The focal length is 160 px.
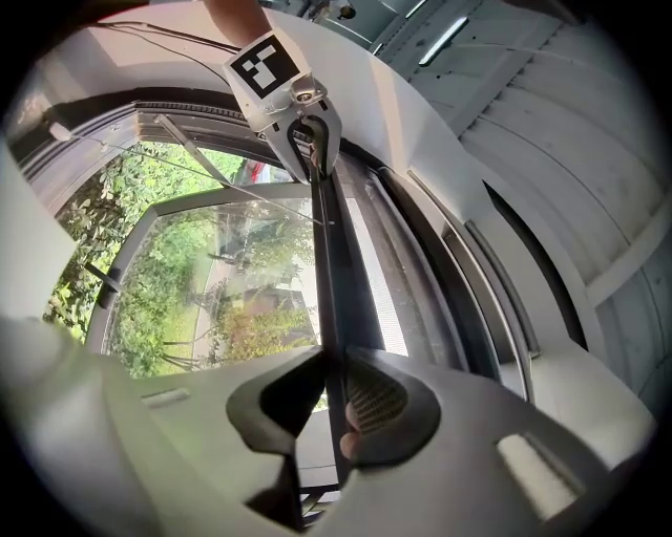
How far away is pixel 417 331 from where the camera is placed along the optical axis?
23.9 cm

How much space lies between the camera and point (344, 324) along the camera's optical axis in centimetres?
11.6

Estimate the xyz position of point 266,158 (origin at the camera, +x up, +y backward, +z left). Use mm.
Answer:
(318, -381, 200)

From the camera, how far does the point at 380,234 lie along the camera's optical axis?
349mm

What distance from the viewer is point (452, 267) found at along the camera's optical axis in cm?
24.6

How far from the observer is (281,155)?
0.605 feet

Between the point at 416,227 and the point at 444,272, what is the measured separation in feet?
0.375

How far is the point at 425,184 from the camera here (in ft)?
1.685

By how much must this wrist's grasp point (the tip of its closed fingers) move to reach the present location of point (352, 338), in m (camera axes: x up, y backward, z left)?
(0.003, -0.004, -0.019)

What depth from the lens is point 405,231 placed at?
1.044ft

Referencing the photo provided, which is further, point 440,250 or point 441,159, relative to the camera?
point 441,159

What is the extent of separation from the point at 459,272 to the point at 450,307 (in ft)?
0.219

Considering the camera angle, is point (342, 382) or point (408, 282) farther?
point (408, 282)

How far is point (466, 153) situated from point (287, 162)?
634mm

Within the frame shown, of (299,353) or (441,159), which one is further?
(441,159)

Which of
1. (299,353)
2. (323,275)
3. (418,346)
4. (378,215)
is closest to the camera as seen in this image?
(299,353)

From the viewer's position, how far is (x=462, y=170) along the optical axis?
460 mm

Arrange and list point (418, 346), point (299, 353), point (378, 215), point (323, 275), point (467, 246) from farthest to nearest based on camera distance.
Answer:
point (378, 215) > point (467, 246) > point (418, 346) > point (323, 275) > point (299, 353)

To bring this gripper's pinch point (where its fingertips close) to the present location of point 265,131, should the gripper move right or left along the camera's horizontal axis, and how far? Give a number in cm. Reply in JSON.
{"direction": "left", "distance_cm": 8.5}

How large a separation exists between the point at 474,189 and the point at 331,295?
837mm

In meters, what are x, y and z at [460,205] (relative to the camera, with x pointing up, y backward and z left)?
(0.307, -0.611, -0.589)

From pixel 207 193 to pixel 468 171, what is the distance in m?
0.954

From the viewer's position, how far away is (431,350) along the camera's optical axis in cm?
21.5

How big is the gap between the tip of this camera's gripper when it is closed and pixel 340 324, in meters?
0.018

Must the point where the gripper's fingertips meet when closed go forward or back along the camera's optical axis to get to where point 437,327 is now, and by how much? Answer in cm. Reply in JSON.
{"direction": "forward", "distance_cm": 11.6}

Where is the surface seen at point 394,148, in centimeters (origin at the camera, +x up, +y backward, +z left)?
(37.0, -40.0, -17.7)

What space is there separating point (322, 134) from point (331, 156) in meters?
0.033
